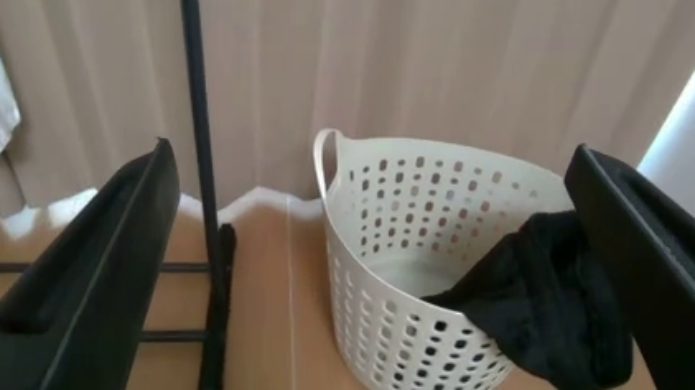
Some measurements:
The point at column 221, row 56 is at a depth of 39 inches.
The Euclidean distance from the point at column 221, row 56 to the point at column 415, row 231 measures 20 inches.
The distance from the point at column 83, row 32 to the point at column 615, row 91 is 42 inches.
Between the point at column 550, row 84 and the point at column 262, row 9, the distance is 24 inches.
